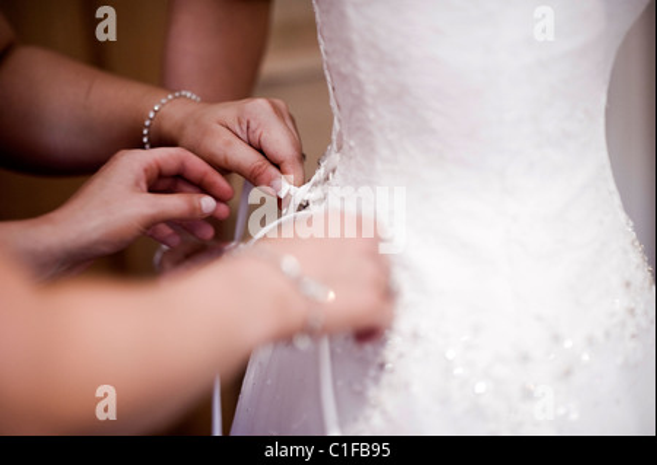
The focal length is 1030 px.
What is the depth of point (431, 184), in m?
0.686
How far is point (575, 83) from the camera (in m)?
0.693
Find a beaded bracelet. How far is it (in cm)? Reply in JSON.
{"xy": [304, 289], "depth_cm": 61.0}
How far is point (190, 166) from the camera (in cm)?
74.3
